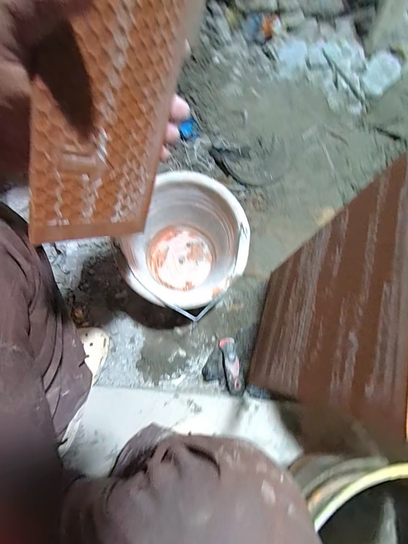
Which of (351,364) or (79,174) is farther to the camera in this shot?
(351,364)

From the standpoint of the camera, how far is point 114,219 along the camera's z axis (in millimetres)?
243

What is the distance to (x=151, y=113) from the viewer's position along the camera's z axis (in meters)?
0.225

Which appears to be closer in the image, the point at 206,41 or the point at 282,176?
the point at 282,176

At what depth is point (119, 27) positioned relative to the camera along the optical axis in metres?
0.173

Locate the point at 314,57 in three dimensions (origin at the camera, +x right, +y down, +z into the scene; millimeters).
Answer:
(343, -661, 824)

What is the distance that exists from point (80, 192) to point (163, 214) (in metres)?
0.381

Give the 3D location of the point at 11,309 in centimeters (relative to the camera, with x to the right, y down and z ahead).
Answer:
(-19.4, 3.9, 26.3)

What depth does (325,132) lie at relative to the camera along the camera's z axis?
2.481 ft

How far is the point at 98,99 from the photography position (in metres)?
0.183

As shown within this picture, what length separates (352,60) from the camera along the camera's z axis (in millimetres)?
810

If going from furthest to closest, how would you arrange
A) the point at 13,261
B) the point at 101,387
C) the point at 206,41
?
the point at 206,41 > the point at 101,387 > the point at 13,261

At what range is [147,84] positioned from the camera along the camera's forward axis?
0.690 ft

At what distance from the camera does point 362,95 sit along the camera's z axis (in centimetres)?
79.6

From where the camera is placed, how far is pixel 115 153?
212 millimetres

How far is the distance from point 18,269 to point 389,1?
111.8 centimetres

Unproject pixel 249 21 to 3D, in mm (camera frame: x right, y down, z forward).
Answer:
(152, -815, 876)

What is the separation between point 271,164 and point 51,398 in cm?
71.9

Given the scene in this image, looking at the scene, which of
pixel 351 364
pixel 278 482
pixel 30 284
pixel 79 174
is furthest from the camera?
pixel 30 284

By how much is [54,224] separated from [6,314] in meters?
0.131

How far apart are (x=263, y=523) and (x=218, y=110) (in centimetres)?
89.7

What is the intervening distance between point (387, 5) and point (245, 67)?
40.0 cm

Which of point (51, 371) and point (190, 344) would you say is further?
point (190, 344)
